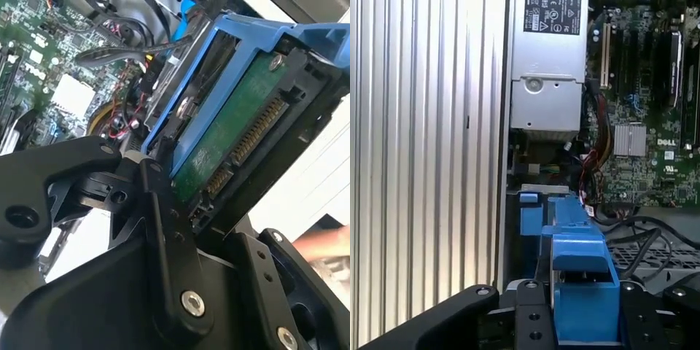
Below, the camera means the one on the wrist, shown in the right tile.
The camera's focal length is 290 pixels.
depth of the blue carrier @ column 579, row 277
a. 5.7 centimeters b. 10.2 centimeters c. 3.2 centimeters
b
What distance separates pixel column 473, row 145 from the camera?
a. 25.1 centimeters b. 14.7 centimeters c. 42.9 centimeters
c
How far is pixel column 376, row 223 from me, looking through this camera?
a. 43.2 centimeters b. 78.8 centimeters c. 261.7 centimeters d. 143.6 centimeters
a
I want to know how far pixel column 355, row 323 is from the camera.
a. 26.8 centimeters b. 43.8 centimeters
b
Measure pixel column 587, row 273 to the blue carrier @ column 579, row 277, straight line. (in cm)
0.3 centimeters
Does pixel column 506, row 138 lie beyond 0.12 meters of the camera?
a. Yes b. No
a
